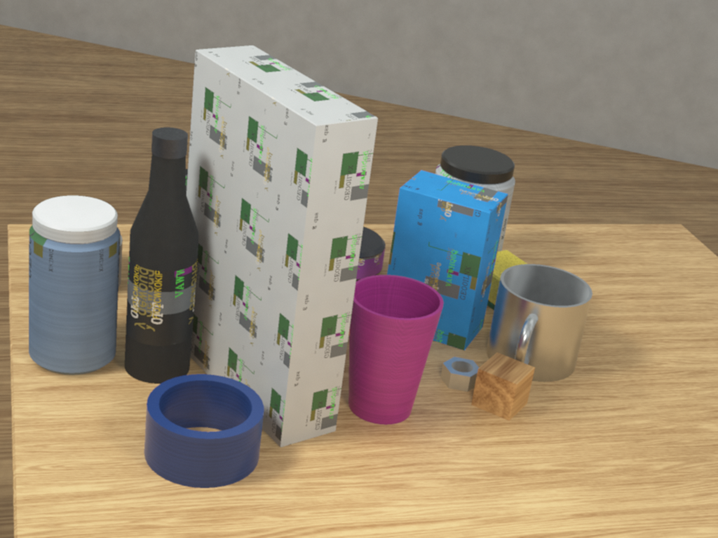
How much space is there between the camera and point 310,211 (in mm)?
945

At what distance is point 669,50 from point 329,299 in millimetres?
2881

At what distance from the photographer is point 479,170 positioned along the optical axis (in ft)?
4.315

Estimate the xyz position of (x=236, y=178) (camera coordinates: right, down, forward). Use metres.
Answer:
(-0.103, -0.076, 1.022)

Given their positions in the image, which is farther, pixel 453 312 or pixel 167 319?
pixel 453 312

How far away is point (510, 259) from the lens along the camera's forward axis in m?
1.345

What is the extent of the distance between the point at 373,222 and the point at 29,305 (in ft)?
6.608

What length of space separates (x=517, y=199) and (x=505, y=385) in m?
2.252

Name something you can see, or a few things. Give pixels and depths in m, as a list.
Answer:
- block [503,386]: 1.114 m
- box [449,248]: 1.193 m

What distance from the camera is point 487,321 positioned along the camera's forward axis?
1292 millimetres

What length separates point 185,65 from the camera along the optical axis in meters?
4.015

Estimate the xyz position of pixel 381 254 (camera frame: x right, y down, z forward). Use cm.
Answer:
(2.4, -1.6, 134.1)

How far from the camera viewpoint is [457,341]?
1228 millimetres

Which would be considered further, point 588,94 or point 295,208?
point 588,94

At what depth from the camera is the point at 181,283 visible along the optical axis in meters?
1.069

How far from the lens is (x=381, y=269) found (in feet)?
4.471

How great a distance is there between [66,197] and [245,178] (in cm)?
18.6

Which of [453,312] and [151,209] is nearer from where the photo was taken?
[151,209]
